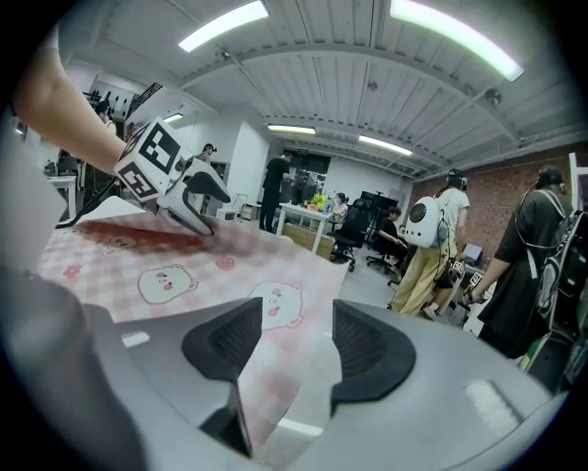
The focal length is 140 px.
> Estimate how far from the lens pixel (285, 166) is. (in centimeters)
Around 227.8 centimeters
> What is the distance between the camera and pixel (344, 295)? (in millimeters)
Around 1415 millimeters
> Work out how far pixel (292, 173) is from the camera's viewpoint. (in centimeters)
Around 460.5 centimeters
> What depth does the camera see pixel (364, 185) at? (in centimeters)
Around 405.3 centimeters
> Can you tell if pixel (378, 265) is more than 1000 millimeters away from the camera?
Yes
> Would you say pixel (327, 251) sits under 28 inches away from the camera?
No
